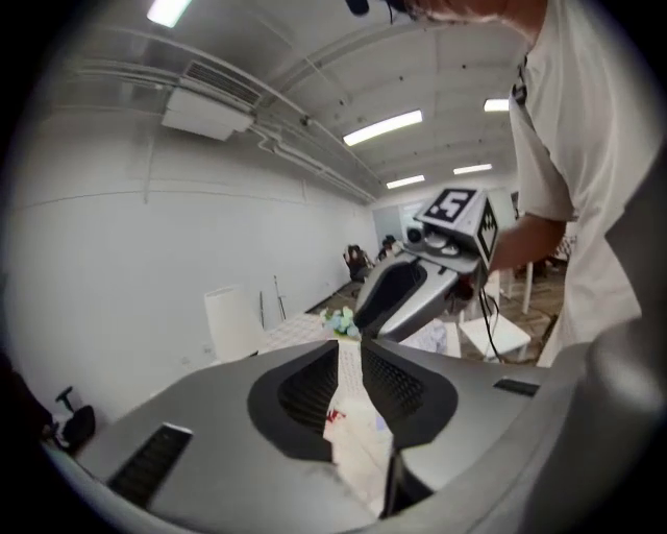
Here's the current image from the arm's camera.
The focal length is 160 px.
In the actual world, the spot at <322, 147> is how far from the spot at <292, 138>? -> about 0.60 meters
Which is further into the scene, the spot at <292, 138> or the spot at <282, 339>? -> the spot at <292, 138>
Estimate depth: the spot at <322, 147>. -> about 2.58 meters
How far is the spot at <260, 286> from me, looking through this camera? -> about 1.94 meters
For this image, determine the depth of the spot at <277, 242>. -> about 2.27 meters
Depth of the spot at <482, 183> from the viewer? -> about 3.85 meters
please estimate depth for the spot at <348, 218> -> about 4.39 meters
